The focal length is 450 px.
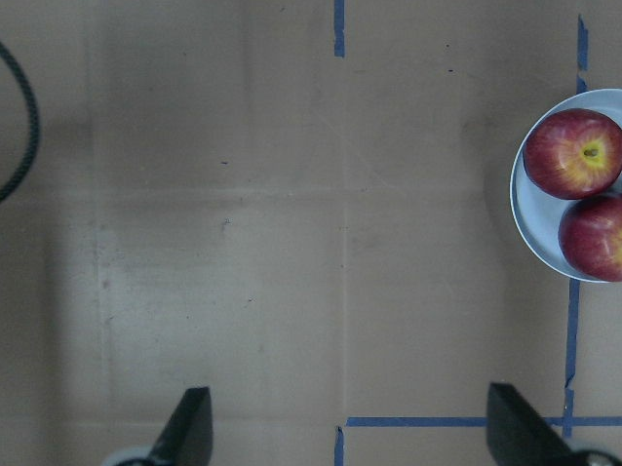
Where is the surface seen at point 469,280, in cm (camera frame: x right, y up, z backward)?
(16.0, -4.8, -45.7)

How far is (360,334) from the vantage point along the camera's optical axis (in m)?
0.47

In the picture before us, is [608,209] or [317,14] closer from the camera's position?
[608,209]

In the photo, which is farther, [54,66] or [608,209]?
[54,66]

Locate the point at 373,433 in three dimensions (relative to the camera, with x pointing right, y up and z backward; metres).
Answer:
(0.066, -0.211, -0.474)

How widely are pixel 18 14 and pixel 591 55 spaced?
56.3 centimetres

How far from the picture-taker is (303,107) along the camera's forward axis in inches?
17.59

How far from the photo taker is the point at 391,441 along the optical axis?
474 millimetres

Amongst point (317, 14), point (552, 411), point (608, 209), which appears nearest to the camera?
point (608, 209)

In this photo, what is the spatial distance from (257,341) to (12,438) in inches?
11.38

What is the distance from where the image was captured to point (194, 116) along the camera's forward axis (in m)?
0.45

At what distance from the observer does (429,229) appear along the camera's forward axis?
1.489ft

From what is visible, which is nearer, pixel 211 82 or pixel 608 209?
pixel 608 209

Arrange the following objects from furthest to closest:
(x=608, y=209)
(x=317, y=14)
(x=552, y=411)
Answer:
(x=552, y=411)
(x=317, y=14)
(x=608, y=209)

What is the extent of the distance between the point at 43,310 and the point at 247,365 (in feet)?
0.72

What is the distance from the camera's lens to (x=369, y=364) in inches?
18.41

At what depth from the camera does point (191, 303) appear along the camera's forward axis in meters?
0.47

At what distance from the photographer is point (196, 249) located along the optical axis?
1.515 ft

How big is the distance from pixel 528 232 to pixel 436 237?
87 millimetres

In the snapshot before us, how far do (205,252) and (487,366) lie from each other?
1.026 feet

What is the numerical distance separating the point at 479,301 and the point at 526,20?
0.911 feet

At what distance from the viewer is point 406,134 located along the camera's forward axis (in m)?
0.45

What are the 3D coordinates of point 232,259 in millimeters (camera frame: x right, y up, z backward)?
(-80, -27, -462)
